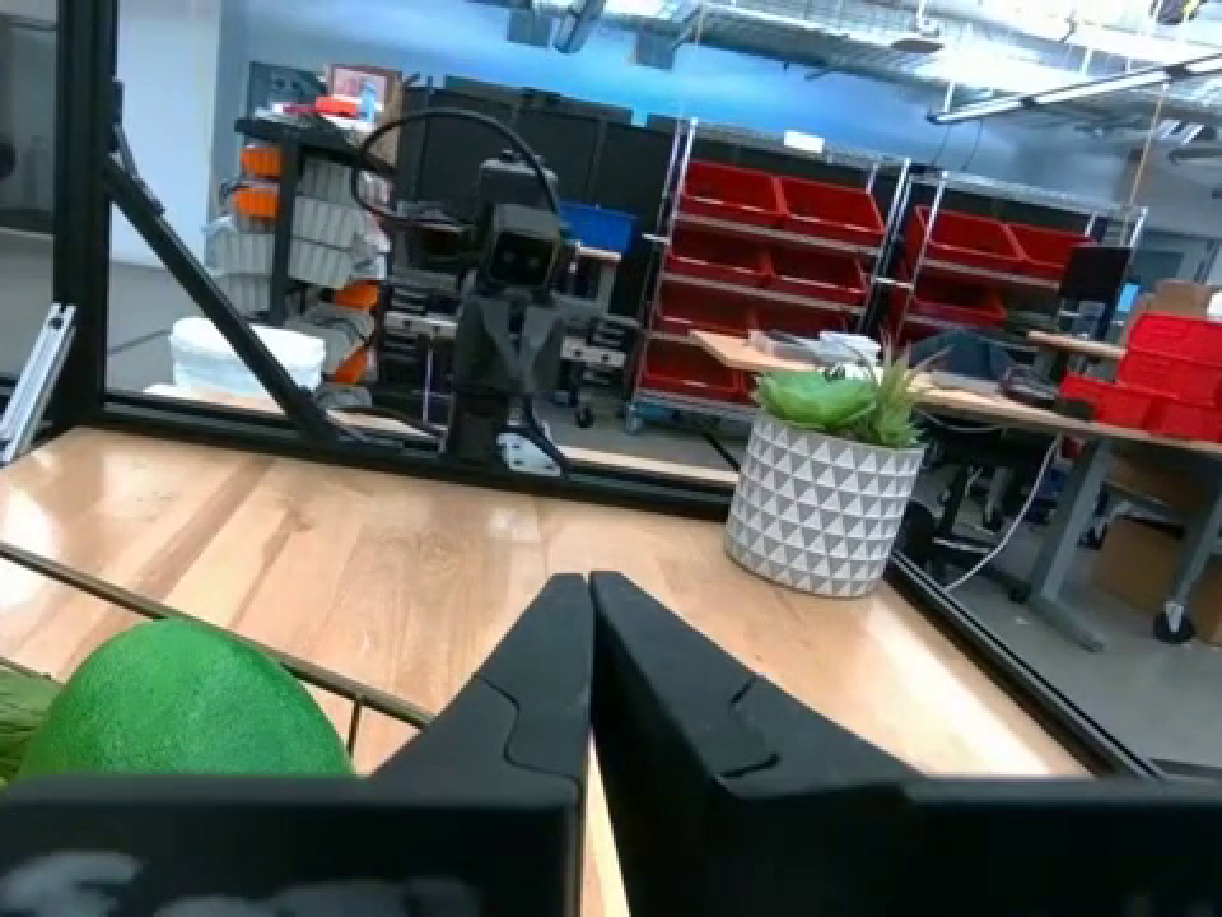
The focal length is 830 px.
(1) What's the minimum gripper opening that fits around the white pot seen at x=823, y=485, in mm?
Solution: About 124 mm.
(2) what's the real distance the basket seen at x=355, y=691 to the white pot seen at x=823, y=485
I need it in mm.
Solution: About 499 mm.
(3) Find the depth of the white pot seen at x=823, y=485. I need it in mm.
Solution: About 619 mm.
